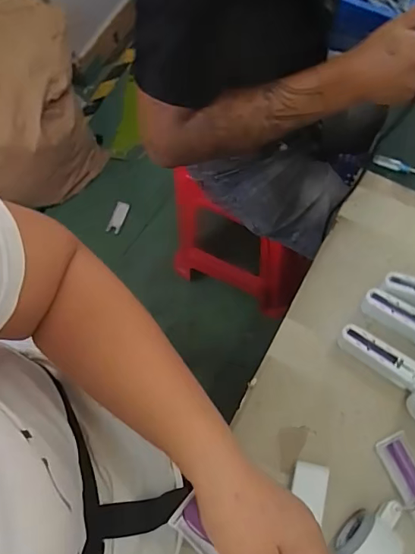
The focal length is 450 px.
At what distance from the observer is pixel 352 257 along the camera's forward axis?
60.1 centimetres

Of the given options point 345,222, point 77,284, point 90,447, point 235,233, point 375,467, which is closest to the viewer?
point 77,284

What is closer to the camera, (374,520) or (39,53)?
(374,520)

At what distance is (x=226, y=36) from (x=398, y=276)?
36.4 cm

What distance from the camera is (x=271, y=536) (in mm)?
244

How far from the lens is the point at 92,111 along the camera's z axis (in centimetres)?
160.0

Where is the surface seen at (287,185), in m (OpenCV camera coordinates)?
(0.144, -0.157, 0.811)

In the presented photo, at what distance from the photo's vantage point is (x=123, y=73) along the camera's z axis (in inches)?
65.62

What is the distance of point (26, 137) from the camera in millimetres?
1306

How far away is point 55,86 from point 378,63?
3.289 feet

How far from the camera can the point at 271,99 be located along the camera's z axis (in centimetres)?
56.2

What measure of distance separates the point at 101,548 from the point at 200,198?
0.81 m

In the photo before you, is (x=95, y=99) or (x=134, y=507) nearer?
(x=134, y=507)

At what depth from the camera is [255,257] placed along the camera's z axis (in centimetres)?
128.4

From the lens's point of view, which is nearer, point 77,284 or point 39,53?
point 77,284

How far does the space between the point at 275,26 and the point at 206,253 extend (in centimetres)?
70.8

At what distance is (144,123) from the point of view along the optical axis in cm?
58.7

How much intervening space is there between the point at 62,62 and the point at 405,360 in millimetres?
1216

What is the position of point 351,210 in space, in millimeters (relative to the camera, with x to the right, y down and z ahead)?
(200, -90, 624)

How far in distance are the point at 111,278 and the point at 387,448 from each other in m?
0.38

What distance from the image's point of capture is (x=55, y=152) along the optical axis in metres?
1.32

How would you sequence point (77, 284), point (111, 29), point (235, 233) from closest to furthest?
point (77, 284) → point (235, 233) → point (111, 29)

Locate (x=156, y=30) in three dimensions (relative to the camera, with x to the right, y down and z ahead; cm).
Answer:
(-5.5, -28.2, 57.4)
